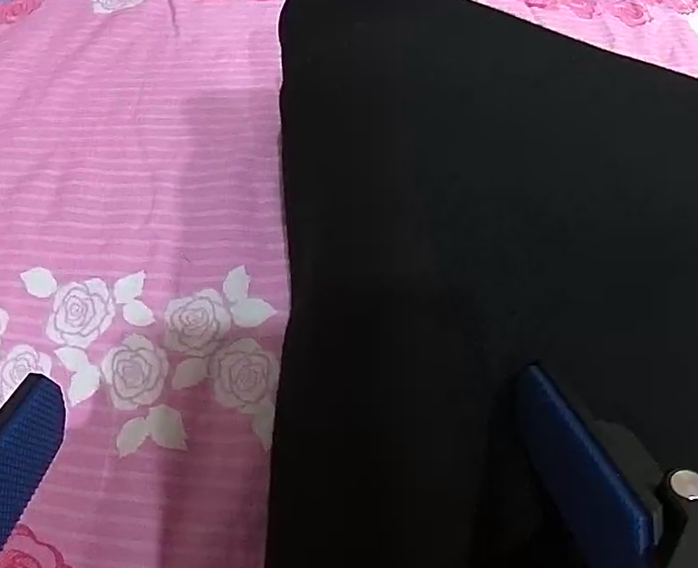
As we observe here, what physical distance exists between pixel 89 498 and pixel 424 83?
16.1cm

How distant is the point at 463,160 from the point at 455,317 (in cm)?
4.9

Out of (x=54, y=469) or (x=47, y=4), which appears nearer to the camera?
(x=54, y=469)

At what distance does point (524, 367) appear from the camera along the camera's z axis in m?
0.120

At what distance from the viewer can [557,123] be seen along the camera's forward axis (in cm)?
16.4

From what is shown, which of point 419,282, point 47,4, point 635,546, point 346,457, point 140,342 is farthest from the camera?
point 47,4

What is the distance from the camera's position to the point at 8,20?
9.87 inches

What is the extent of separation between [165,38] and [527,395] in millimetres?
231

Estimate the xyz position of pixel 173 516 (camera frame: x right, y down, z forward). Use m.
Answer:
(-0.045, 0.064, 0.134)

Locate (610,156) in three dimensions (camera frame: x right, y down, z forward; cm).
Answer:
(8.5, -3.8, 16.0)

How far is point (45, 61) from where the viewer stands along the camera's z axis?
0.754ft

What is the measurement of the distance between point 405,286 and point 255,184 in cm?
8.4

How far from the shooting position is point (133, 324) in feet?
0.530

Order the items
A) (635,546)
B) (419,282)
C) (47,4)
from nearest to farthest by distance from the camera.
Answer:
(635,546) → (419,282) → (47,4)

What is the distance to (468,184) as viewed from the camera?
0.150 meters

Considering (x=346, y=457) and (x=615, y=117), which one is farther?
(x=615, y=117)

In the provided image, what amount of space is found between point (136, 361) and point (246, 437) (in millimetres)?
41

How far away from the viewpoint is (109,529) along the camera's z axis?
129 mm

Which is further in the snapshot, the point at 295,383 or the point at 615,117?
the point at 615,117

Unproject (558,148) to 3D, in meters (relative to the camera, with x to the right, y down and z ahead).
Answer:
(0.066, -0.040, 0.159)

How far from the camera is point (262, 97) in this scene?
8.65 inches

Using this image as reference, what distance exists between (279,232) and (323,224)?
0.123ft

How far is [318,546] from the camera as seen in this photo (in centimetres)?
10.7
